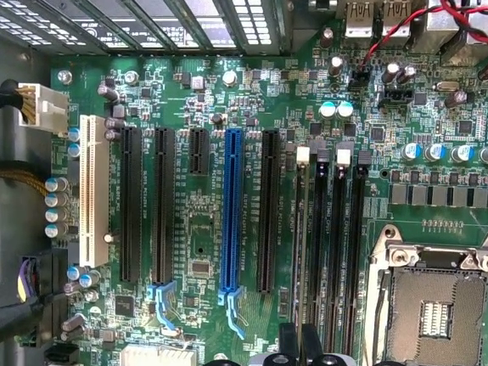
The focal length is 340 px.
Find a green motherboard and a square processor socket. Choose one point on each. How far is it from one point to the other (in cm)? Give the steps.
Green motherboard: at (280, 93), depth ≈ 18.7 cm
Square processor socket: at (436, 303), depth ≈ 18.5 cm
Offset across the image ≈ 14.6 cm
Depth offset = 18.7 - 18.5 = 0.2 cm
Total distance = √(offset across the image² + depth offset²) = √(14.6² + 0.2²) = 14.6 cm
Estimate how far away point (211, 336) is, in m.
0.201
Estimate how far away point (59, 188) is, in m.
0.198
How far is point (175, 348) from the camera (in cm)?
20.0
